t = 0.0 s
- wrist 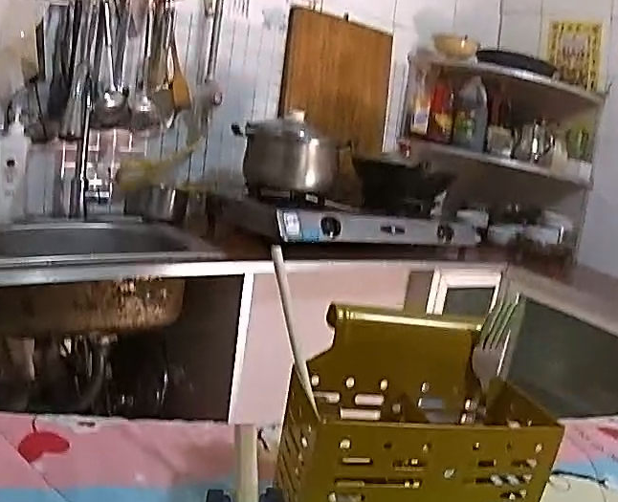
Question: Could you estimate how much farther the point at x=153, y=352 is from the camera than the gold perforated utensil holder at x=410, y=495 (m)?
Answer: 1.22 metres.

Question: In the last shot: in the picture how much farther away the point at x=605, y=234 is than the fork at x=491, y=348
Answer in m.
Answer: 1.68 metres.

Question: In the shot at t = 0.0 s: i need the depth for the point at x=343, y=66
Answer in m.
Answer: 1.94 metres.

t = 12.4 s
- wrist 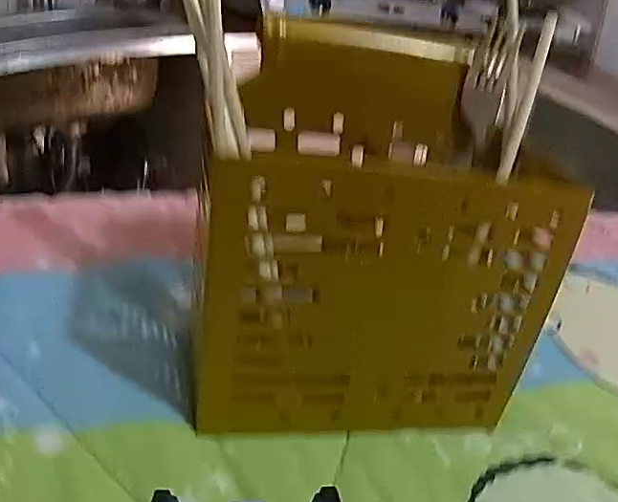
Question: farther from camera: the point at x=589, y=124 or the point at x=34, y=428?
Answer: The point at x=589, y=124.

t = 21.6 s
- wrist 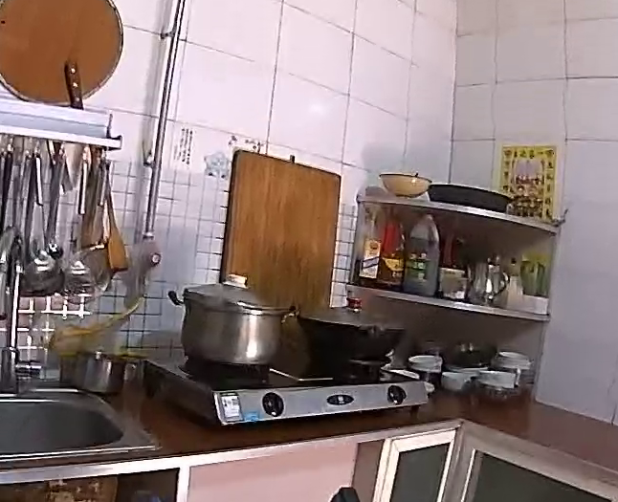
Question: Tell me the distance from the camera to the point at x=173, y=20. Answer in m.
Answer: 1.60 metres.

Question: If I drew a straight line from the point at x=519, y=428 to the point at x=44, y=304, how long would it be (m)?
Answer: 1.36 metres.

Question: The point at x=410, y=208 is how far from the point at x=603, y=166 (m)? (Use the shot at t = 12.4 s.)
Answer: 1.45 metres.

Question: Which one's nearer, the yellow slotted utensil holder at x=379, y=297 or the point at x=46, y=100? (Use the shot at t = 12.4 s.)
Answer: The yellow slotted utensil holder at x=379, y=297.

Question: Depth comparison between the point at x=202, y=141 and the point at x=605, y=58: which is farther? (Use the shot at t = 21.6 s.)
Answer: The point at x=605, y=58.

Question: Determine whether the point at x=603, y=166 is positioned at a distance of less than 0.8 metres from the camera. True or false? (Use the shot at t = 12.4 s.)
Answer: False.

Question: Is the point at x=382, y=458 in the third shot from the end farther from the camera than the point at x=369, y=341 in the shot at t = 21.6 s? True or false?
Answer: False.

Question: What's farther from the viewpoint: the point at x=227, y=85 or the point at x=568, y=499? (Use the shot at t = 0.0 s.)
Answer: The point at x=227, y=85.

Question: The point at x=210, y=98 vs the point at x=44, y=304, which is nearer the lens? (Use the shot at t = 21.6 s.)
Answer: The point at x=44, y=304.

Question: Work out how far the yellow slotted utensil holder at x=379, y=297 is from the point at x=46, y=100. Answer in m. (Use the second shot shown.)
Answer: 0.93 metres.

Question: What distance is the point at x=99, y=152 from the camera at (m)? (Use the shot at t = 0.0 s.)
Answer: 1.49 metres.

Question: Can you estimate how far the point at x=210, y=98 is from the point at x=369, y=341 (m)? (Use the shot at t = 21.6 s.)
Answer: 0.85 metres.

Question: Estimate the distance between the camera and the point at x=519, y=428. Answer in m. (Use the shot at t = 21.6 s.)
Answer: 1.60 metres.

